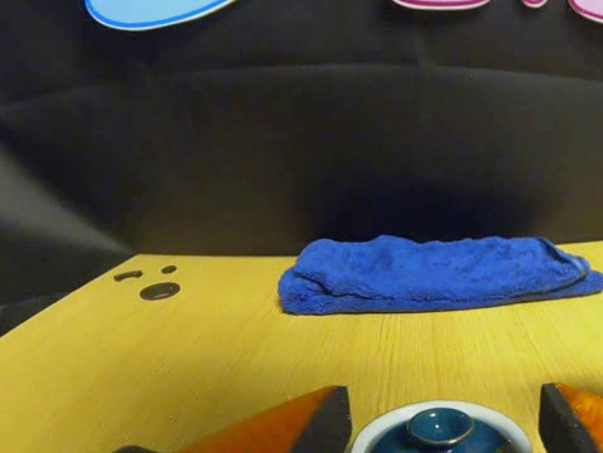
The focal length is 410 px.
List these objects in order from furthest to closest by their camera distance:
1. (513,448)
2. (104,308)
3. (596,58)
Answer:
(104,308), (596,58), (513,448)

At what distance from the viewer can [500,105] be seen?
38.7 centimetres

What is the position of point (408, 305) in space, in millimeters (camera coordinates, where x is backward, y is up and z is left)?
(-375, -88, -102)

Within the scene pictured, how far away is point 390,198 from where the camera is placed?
0.477 m

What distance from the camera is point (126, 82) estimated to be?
0.458 meters

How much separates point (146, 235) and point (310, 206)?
277mm

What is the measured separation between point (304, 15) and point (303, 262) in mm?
321

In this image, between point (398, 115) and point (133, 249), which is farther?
point (133, 249)

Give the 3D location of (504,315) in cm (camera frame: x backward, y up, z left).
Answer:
(-33.5, -9.9, -18.6)

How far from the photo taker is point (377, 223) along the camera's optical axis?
501mm

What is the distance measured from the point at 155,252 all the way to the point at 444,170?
1.501 ft

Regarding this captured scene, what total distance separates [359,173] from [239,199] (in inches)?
6.54

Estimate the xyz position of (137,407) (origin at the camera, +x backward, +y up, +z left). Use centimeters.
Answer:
(-26.5, -15.2, 13.9)

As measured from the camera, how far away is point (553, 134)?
38.7cm

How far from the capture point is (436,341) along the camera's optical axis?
31.6 centimetres

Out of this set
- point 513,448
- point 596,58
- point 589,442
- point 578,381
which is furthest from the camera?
point 596,58

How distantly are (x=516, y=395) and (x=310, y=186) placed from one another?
13.99 inches

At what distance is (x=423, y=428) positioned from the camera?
14.2 cm

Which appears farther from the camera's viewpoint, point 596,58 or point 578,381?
point 596,58

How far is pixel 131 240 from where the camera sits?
2.017 ft

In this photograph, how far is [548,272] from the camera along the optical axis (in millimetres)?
344

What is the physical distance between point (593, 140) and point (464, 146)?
0.549ft

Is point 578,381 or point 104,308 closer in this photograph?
point 578,381
